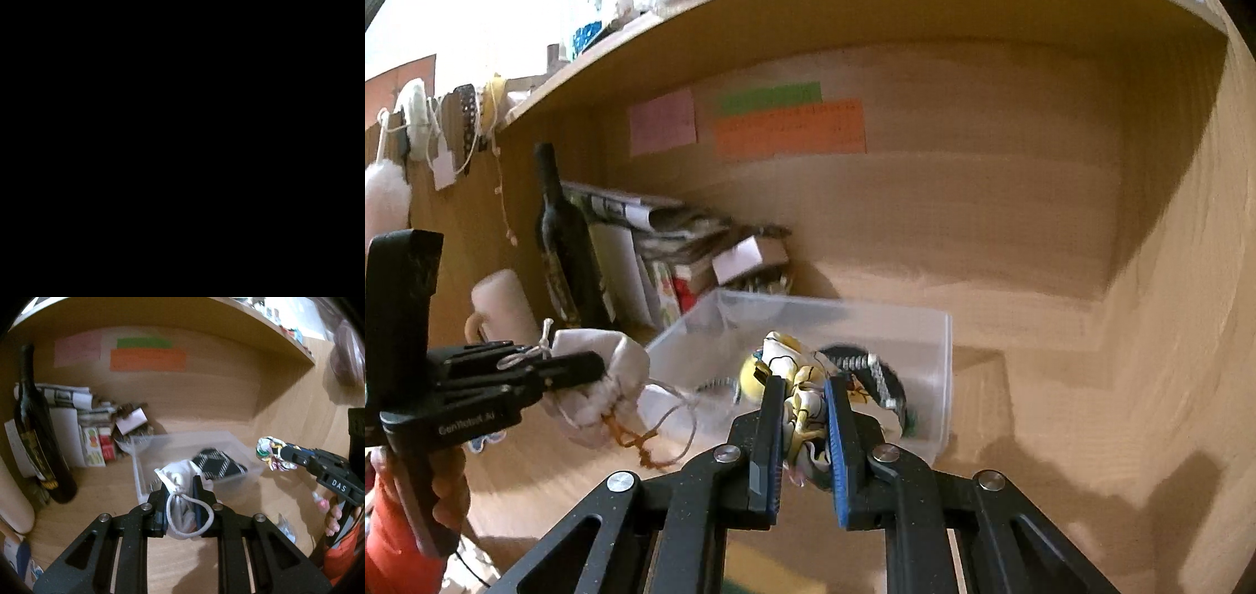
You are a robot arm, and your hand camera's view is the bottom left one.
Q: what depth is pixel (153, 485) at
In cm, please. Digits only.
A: 28.3
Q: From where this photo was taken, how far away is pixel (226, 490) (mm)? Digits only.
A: 254
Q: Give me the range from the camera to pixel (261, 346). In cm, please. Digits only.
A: 26.6
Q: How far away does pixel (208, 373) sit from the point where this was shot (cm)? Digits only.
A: 38.5
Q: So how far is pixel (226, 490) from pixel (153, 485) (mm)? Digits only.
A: 152
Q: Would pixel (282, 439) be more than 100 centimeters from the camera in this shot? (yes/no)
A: No
